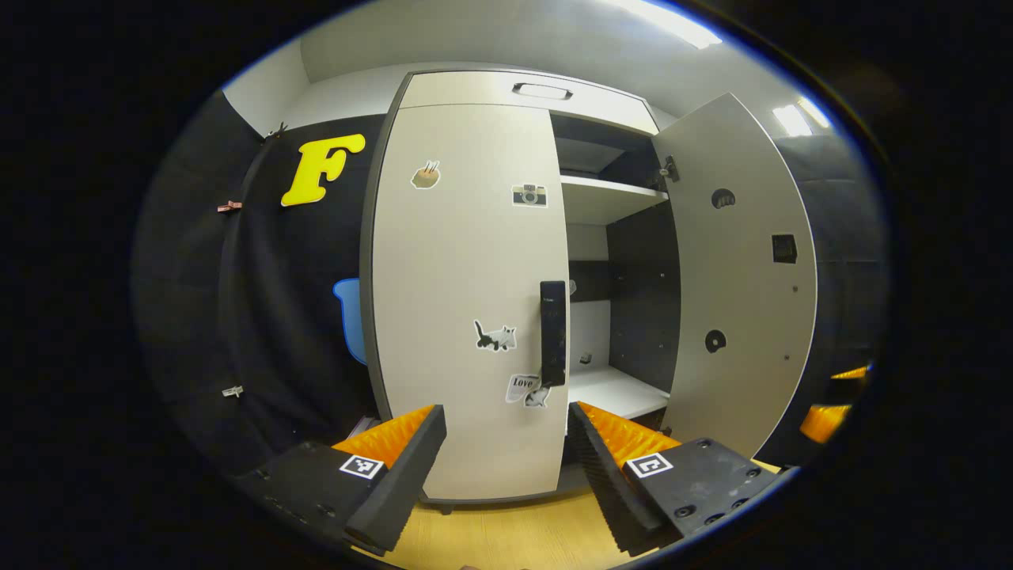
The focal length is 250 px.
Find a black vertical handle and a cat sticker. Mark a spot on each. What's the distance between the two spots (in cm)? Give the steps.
Black vertical handle: pixel (554, 287), depth ~ 28.8 cm
Cat sticker: pixel (497, 341), depth ~ 31.6 cm
Offset in the image plane ~ 10.3 cm
Depth offset = 31.6 - 28.8 = 2.8 cm
Distance = sqrt(offset in the image plane**2 + depth offset**2) = sqrt(10.3**2 + 2.8**2) = 10.7 cm
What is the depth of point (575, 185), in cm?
38.3
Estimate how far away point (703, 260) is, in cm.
31.8
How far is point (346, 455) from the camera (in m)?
0.066
